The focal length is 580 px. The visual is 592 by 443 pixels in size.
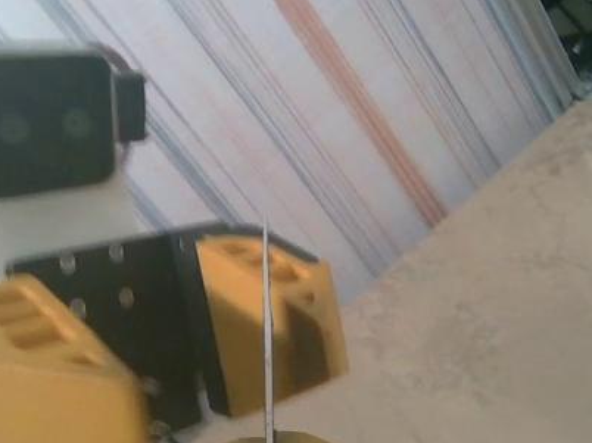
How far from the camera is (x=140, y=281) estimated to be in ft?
0.61

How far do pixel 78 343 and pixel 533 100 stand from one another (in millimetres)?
833

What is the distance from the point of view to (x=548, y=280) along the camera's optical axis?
54.8 cm

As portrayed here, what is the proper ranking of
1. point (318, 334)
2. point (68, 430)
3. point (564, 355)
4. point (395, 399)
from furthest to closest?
point (395, 399), point (564, 355), point (318, 334), point (68, 430)

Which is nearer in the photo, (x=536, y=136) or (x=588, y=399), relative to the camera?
(x=588, y=399)

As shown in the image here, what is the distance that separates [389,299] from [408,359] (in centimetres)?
12.0

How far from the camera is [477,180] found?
0.83m

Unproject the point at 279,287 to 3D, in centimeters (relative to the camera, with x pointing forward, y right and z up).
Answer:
(14.5, -0.4, -1.7)

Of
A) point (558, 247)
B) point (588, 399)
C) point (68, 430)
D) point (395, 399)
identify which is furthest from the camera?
point (558, 247)

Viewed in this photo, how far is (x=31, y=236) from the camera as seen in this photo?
0.17 meters

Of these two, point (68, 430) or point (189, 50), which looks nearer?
point (68, 430)

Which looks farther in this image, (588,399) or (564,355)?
(564,355)

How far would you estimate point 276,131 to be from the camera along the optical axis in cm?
73.9

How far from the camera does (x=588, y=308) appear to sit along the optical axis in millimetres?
489

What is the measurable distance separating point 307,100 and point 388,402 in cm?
38.7

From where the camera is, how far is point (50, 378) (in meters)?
0.10

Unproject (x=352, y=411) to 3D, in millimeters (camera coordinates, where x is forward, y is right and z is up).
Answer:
(564, 56, -187)

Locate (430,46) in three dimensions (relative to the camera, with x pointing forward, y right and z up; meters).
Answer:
(0.780, 0.176, 0.228)

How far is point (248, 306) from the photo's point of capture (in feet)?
0.53

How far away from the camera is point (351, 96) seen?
0.76 m

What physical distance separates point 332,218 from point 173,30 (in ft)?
1.01

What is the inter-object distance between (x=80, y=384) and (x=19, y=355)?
0.052 ft

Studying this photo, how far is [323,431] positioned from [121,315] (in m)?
0.43
